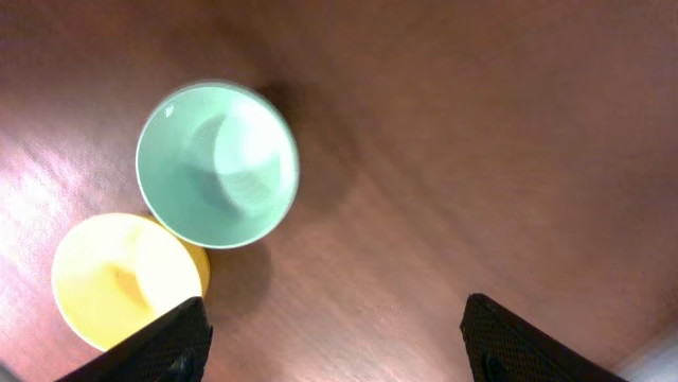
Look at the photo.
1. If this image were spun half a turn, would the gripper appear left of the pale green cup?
yes
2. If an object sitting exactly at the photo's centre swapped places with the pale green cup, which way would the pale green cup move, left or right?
right
